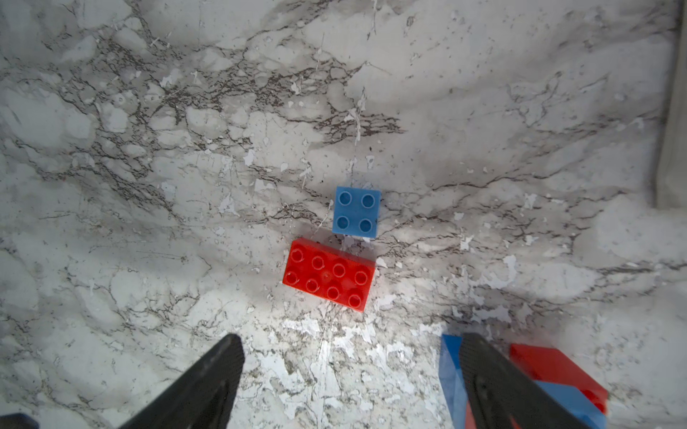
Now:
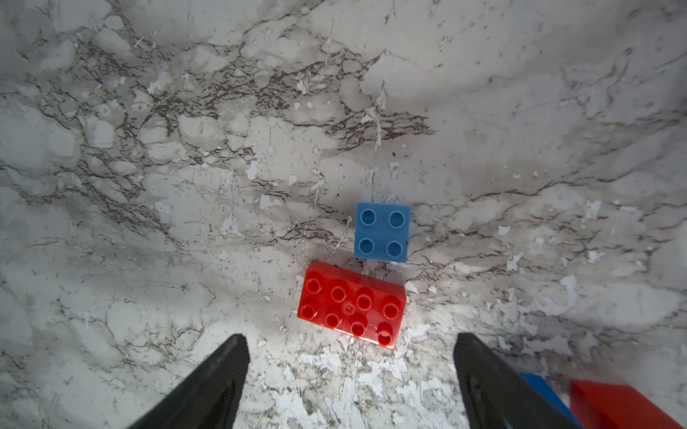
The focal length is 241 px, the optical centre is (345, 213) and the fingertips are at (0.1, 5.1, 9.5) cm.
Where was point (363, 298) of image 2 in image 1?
[338, 266]
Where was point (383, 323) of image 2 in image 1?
[354, 288]
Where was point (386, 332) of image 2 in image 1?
[356, 295]
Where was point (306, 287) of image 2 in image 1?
[291, 256]
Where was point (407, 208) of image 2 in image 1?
[377, 192]
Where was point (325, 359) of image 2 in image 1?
[305, 325]
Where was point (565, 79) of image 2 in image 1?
[510, 93]
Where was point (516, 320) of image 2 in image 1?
[466, 292]
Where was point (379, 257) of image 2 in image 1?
[353, 232]
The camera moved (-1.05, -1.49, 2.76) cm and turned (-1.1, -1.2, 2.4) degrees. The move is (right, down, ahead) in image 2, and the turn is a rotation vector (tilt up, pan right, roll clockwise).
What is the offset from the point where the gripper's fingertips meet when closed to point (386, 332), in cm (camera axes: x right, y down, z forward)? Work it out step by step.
In image 1: (356, 295)
Lens distortion: small
With the camera's turn undone = (356, 295) rotated by (1.1, 1.2, -2.4) degrees = (364, 289)
Disparity in y = 289 - 332 = -43 px
Pixels from centre = 289 - 213 = 76 px
Depth = (focal length * move down - pixels from centre * move ahead) / disparity = (241 * (-1.49) - 76 * 2.76) / (-43) = (-359.09 - 209.76) / (-43) = -568.85 / (-43) = 13.2 cm
Right of the camera ~ 2.2 cm
Down from the camera ~ 6.1 cm
Offset = (right, down, depth) - fingertips = (2.2, 6.1, 13.2) - (0.1, 5.1, 9.5) = (2.1, 1.0, 3.7) cm
If I closed now, would that point be between the fingertips? no
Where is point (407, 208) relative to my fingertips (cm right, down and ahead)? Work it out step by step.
In image 1: (377, 192)
Lens distortion: small
With the camera's turn undone = (377, 192) rotated by (1.1, 1.2, -2.4) degrees = (381, 186)
Disparity in x = 381 - 407 = -26 px
Pixels from centre = 381 - 345 = 36 px
Depth = (focal length * move right - pixels from centre * move ahead) / disparity = (241 * (-1.05) - 36 * 2.76) / (-26) = (-253.05 - 99.36) / (-26) = -352.41 / (-26) = 13.6 cm
Right of the camera = (x - centre x) * depth / focal length = (407 - 345) * 13.6 / 241 = 3.5 cm
Down from the camera = (y - centre y) * depth / focal length = (208 - 213) * 13.6 / 241 = -0.3 cm
Offset = (right, down, depth) - fingertips = (3.5, -0.3, 13.6) - (0.1, 5.1, 9.5) = (3.4, -5.4, 4.1) cm
If I closed now, would that point be between the fingertips? no
